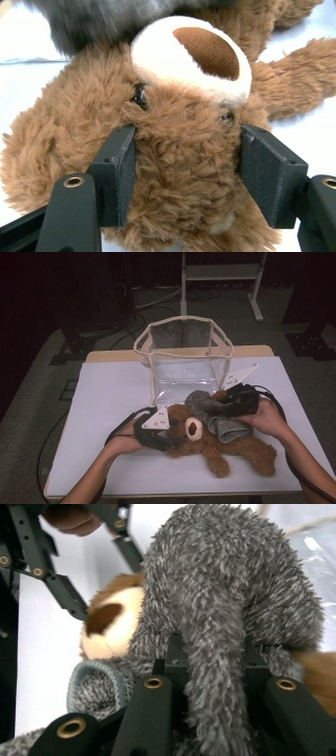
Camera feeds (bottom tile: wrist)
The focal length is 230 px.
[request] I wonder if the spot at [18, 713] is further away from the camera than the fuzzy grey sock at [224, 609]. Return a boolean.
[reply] true
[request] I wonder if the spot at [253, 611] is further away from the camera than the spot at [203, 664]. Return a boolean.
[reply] true
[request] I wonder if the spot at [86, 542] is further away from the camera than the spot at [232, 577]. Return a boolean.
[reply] true
